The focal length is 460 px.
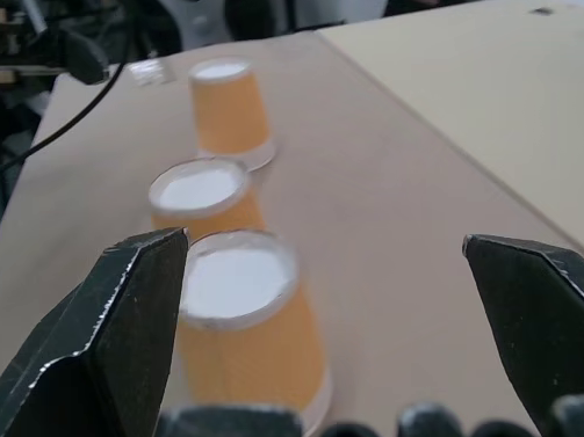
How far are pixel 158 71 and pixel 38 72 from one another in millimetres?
372

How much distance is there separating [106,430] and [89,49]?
0.868ft

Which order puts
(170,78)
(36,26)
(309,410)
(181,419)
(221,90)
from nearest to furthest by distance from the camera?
(181,419), (309,410), (36,26), (221,90), (170,78)

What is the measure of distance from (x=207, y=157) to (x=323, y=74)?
0.811ft

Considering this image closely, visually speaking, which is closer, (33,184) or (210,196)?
(210,196)

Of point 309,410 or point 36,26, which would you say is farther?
point 36,26

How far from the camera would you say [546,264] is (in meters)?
0.074

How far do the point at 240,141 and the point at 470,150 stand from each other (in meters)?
0.203

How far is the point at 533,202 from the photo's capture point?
33.9 cm

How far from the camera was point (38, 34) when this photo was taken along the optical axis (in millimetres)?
286

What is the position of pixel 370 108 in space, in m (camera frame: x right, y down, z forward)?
(0.086, -0.120, 0.495)

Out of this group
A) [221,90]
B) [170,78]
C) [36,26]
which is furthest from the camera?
[170,78]

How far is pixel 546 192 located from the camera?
1.137 feet

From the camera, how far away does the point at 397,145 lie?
425mm

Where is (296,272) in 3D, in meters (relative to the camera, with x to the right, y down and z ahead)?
(0.002, 0.021, 0.182)

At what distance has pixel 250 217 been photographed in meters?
0.244

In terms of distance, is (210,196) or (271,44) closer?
(210,196)

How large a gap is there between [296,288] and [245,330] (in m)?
0.026

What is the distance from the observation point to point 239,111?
0.383 metres

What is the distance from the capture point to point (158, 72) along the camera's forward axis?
64.5 cm

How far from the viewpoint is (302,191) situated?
0.376 m

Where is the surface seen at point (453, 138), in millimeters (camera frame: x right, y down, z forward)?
(151, -75, 426)
